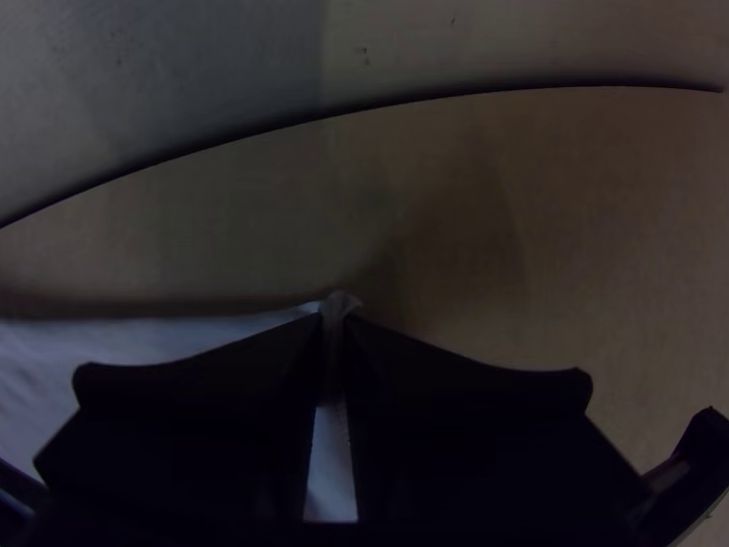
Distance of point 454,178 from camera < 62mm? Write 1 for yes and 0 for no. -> 0
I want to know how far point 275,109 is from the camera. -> Approx. 14.0cm
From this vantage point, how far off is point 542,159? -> Approx. 12.2cm
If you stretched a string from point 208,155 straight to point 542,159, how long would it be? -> Approx. 14.0cm
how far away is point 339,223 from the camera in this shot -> Approx. 12.3cm
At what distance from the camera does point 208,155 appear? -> Approx. 13.2cm
